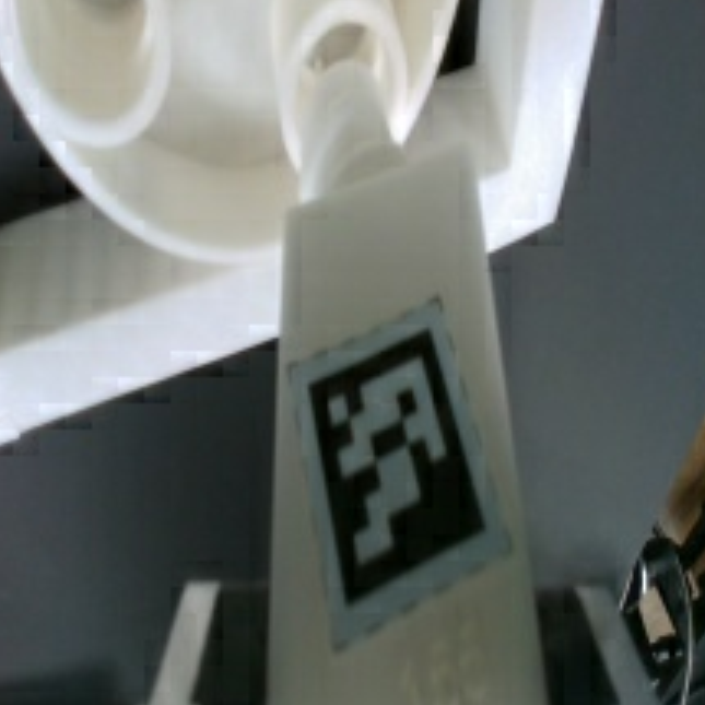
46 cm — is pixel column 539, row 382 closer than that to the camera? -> Yes.
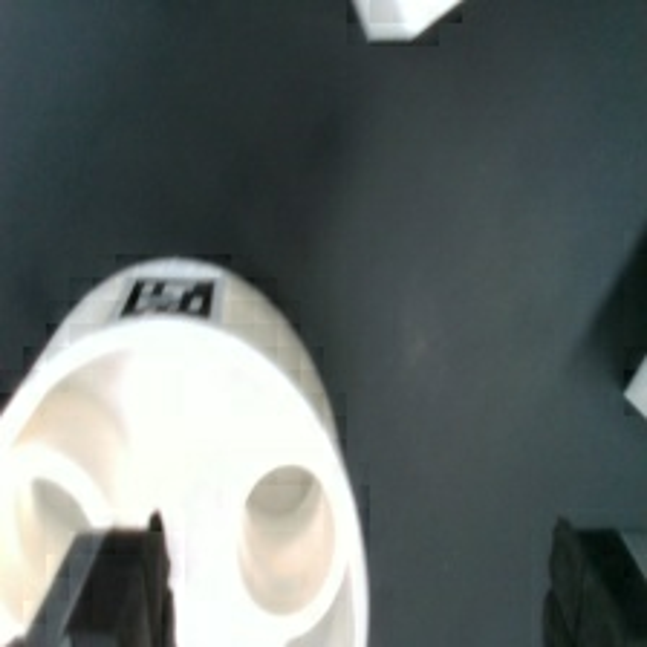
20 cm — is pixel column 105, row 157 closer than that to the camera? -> Yes.
